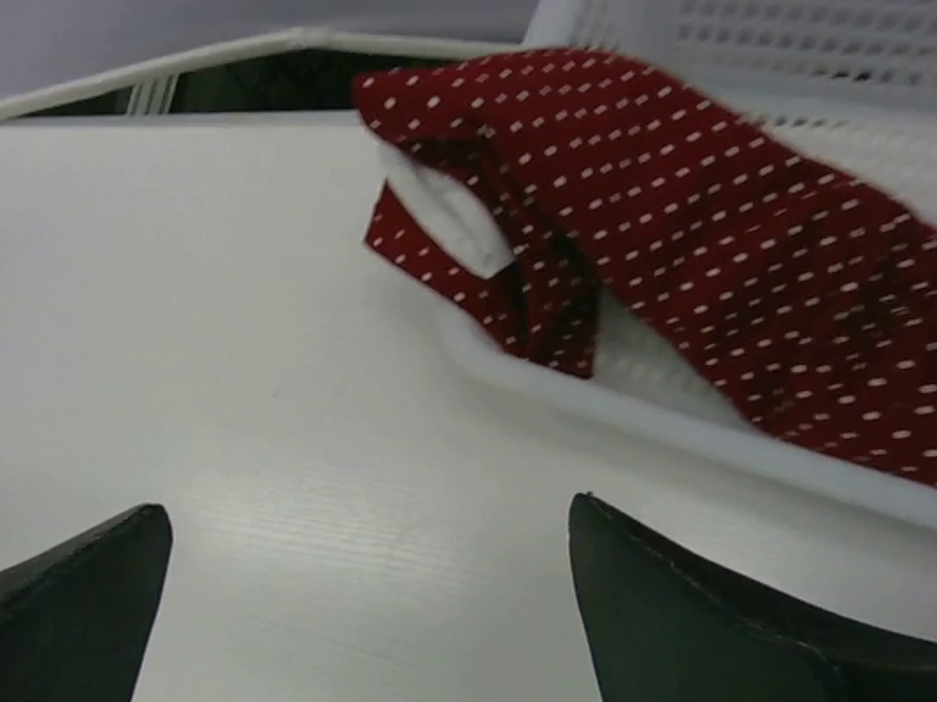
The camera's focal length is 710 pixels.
Input: If the end effector travels 4.3 in straight along where it's pointed, does it stop short of the dotted skirt near (x=704, y=229)? True or false?
Output: true
Input: Looking at the image, how far left or right of the fingertips is the dotted skirt near (x=704, y=229)? In inches, please.
Output: right: 5.3 in
Input: Relative to my fingertips, how far to the side is the basket near (x=651, y=418)? In inches, please.
Output: right: 4.2 in
